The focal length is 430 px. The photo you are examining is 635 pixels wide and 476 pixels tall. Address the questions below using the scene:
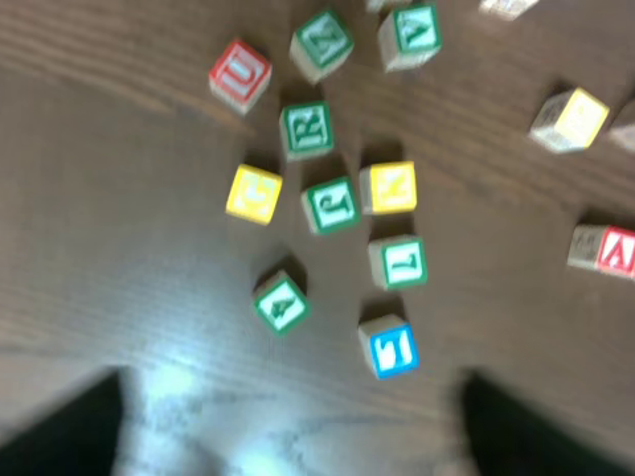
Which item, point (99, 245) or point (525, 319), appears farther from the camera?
point (525, 319)

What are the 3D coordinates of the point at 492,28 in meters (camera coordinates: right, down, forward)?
(0.130, -0.156, 0.327)

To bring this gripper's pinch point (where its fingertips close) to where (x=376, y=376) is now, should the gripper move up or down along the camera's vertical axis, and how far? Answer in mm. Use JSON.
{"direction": "down", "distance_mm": 62}

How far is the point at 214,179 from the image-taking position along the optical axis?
0.301 m

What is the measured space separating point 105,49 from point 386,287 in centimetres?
25.2

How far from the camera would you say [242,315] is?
1.019 ft

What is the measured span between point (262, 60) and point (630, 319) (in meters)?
0.351

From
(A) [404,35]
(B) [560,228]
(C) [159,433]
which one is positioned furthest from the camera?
(B) [560,228]

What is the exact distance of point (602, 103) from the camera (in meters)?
0.345

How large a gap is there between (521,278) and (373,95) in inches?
7.14

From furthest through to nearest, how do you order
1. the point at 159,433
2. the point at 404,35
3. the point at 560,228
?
the point at 560,228, the point at 159,433, the point at 404,35

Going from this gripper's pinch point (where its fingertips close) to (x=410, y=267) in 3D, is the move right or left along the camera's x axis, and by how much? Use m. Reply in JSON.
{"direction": "right", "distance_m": 0.070}

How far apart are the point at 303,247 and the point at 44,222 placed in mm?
182

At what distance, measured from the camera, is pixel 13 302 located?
28.4cm

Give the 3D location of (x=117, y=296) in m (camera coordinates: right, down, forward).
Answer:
(-0.142, 0.042, 0.295)

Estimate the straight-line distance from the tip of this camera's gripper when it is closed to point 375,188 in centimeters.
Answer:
21.0

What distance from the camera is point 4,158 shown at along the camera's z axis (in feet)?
0.910

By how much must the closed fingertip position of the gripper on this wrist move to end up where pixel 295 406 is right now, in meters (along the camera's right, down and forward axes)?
(-0.010, 0.093, 0.226)

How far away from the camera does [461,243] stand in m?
0.334

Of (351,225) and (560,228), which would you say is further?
(560,228)

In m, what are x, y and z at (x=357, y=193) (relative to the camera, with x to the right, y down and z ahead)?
(0.029, -0.032, 0.318)

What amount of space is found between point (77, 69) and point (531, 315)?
0.381m

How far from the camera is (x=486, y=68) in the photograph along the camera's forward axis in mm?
328

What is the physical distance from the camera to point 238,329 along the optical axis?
31.1cm

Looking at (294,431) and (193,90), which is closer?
(193,90)

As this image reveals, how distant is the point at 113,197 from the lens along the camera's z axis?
0.291 m
